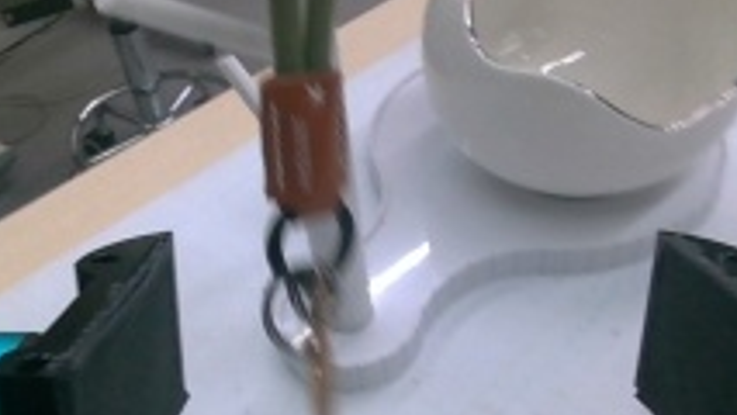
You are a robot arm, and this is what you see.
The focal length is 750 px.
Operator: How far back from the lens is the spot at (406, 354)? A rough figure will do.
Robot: 28 centimeters
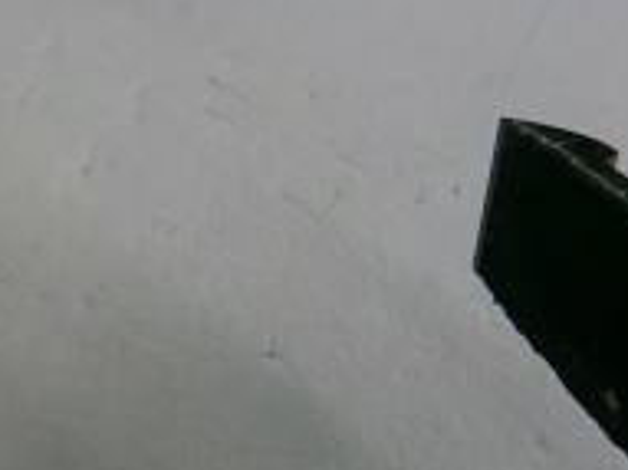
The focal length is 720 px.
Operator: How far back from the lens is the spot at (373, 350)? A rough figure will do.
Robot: 15 centimeters
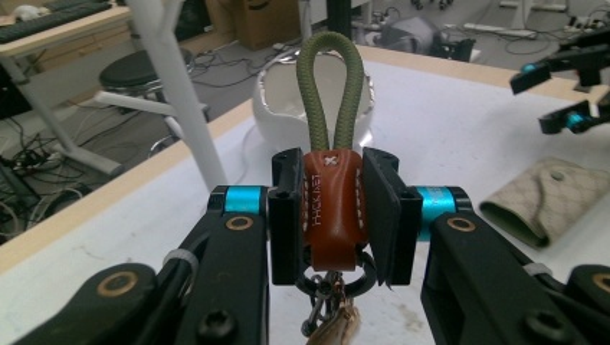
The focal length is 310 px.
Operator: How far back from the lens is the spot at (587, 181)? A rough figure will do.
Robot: 28 centimeters
